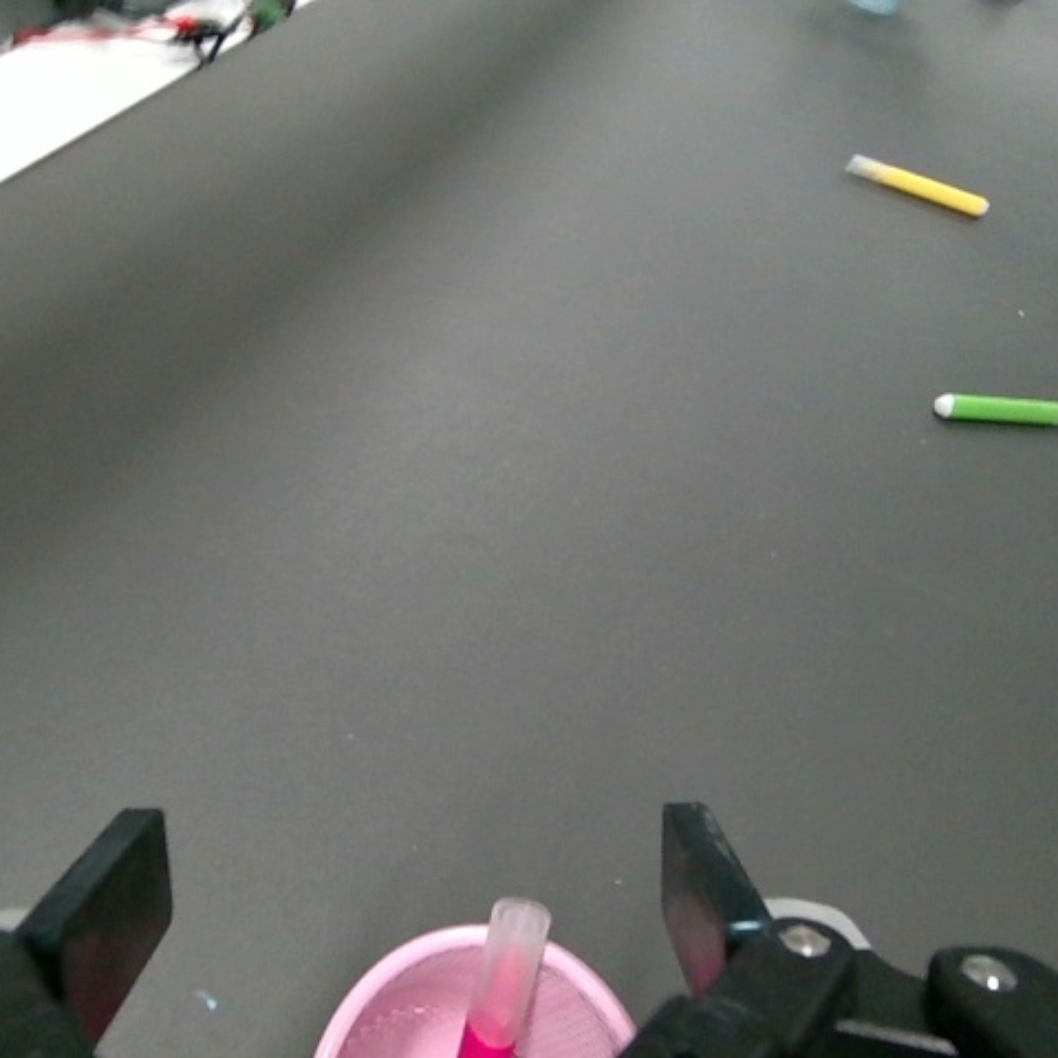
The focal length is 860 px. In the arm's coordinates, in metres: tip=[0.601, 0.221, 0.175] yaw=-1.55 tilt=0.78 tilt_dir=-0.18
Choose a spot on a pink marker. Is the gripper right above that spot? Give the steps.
Pink marker: at (516, 937)
Going straight down, the gripper lands at: (361, 999)
Gap right in the image ≈ 0.038 m
Gap up in the image ≈ 0.007 m
Image right, in the arm's axes = (cos(yaw), sin(yaw)) = (cos(-1.55), sin(-1.55)) = (0.021, -1.000)
Image up, in the arm's axes = (-sin(yaw), cos(yaw)) = (1.000, 0.021)
Move = gap right × image right + gap up × image up = 0.038 × (0.021, -1.000) + 0.007 × (1.000, 0.021) = (0.008, -0.038) m
Goal = tip + move = (0.601, 0.221) + (0.008, -0.038) = (0.609, 0.183) m
Length of the move = √(0.008² + (-0.038)²) = 0.039 m
Lined up (within 0.02 m)? 0.039 ≥ 0.02, so no
